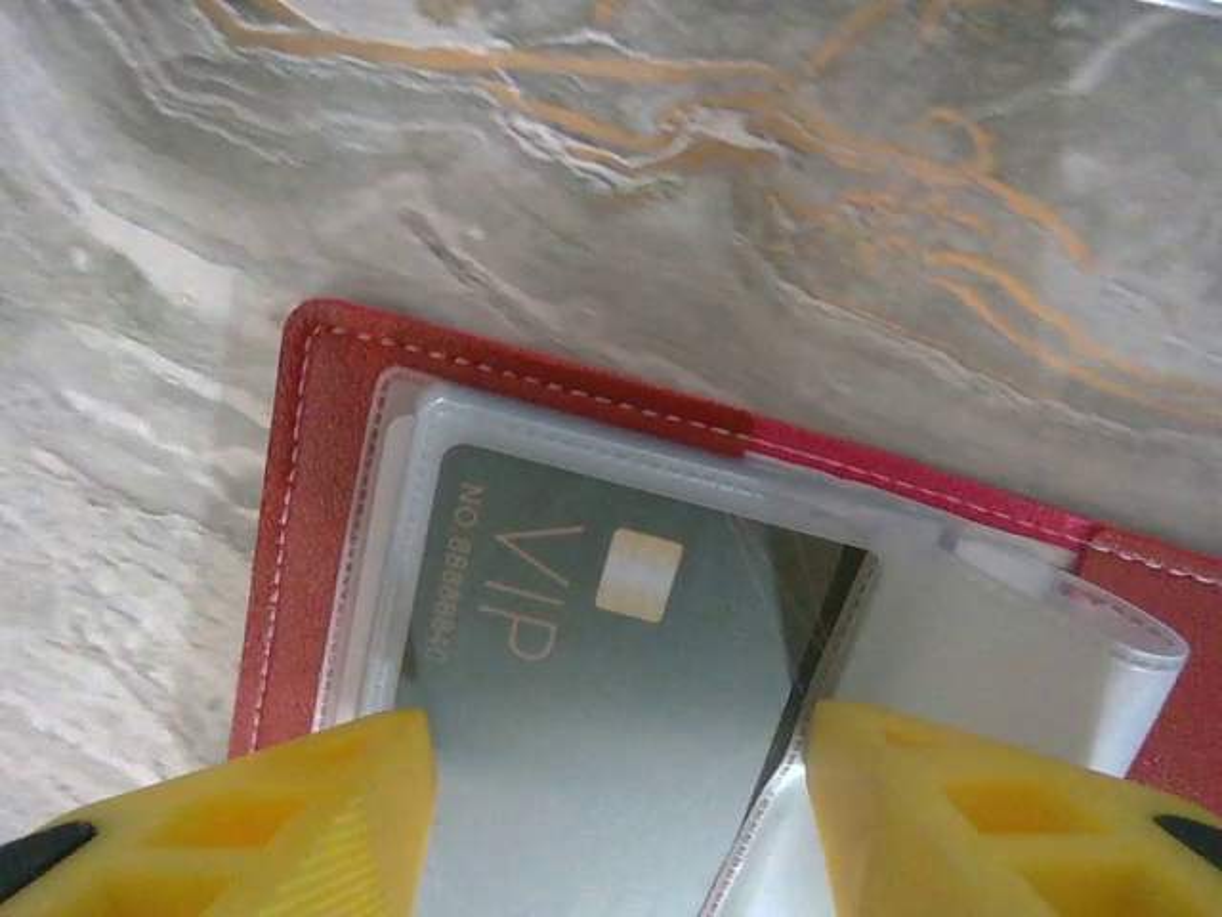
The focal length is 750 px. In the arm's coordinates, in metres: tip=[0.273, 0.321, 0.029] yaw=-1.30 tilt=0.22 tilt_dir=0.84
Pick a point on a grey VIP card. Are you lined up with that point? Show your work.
Grey VIP card: at (617, 640)
Going straight down, the gripper lands at: (623, 732)
Offset right in the image ≈ -0.001 m
Offset up in the image ≈ 0.013 m
Image right, in the arm's axes = (cos(yaw), sin(yaw)) = (cos(-1.30), sin(-1.30)) = (0.267, -0.964)
Image up, in the arm's axes = (-sin(yaw), cos(yaw)) = (0.964, 0.267)
Move = offset right × image right + offset up × image up = -0.001 × (0.267, -0.964) + 0.013 × (0.964, 0.267) = (0.012, 0.004) m
Goal = tip + move = (0.273, 0.321) + (0.012, 0.004) = (0.285, 0.325) m
Length of the move = √(0.012² + 0.004²) = 0.013 m
Lined up (within 0.02 m)? 0.013 < 0.02, so yes
